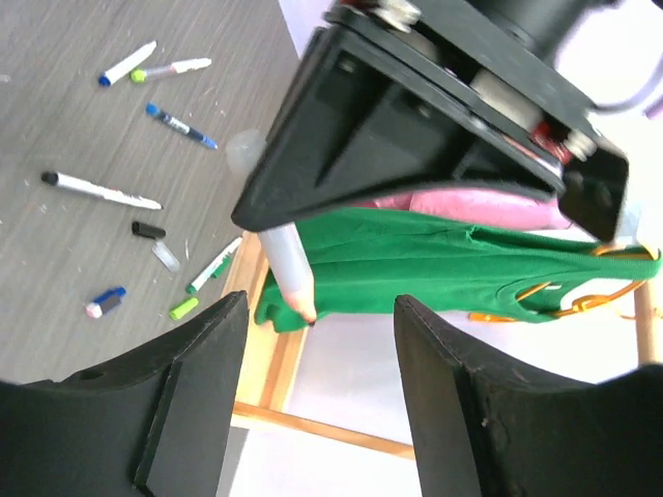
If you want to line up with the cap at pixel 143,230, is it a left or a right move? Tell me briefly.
Looks like left.

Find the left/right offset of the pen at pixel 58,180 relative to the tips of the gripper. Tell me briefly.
21.0 cm left, more or less.

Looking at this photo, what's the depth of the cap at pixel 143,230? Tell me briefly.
Roughly 41.1 cm from the viewpoint.

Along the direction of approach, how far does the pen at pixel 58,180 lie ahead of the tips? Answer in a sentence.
That'd be 16.7 cm.

